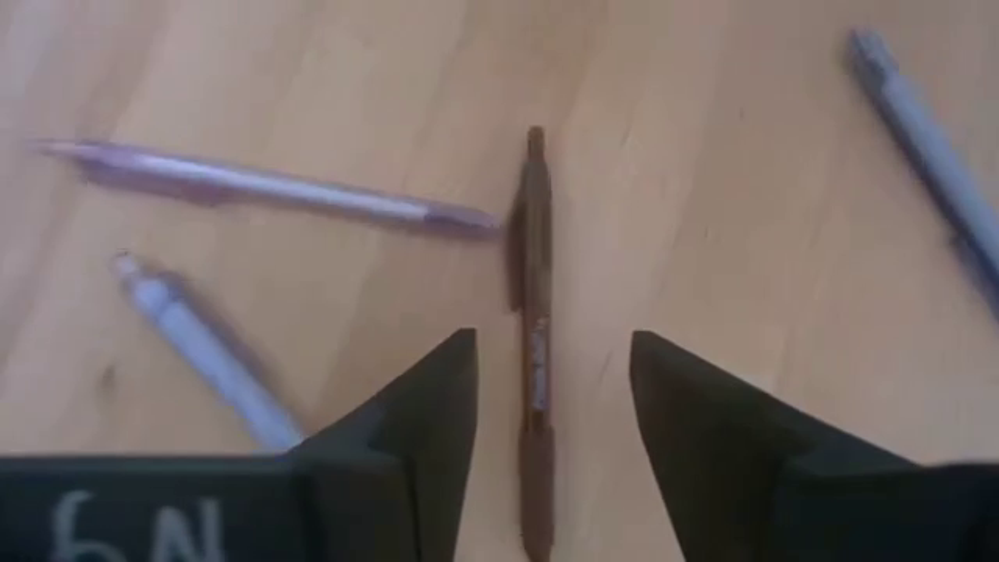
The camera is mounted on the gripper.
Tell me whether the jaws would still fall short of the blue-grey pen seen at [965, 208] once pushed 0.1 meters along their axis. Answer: No.
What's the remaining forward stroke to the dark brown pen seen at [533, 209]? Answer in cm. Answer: 7.0 centimeters.
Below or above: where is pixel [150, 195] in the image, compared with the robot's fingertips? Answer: Above.
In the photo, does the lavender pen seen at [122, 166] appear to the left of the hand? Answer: Yes.
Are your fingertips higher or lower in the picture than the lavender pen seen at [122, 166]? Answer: Lower.
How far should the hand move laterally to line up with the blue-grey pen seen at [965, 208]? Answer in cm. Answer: 15.4 centimeters right.
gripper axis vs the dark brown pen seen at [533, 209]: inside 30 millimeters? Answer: Yes.
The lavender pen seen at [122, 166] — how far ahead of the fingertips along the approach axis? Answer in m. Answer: 0.068 meters.
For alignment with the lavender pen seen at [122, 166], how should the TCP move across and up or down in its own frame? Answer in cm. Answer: 13.1 centimeters left and 3.3 centimeters up.
